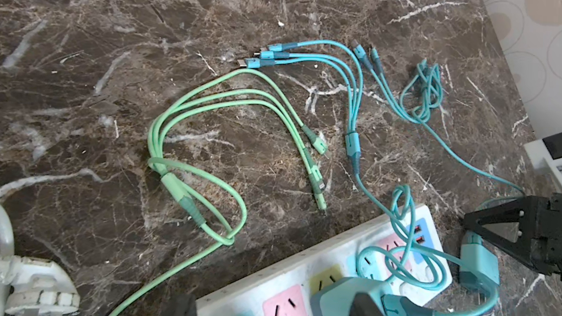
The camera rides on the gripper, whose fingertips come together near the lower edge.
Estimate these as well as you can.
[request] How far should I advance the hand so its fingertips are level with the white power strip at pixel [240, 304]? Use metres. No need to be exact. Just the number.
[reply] 0.08
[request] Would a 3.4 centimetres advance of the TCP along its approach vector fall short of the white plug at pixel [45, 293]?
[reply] yes
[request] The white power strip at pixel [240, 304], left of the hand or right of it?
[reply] left
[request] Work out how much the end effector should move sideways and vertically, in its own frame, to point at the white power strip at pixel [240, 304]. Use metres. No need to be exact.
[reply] 0.02 left; 0.11 down
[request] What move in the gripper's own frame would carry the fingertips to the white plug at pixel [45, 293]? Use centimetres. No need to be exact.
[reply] 11 left; 6 down; 5 forward
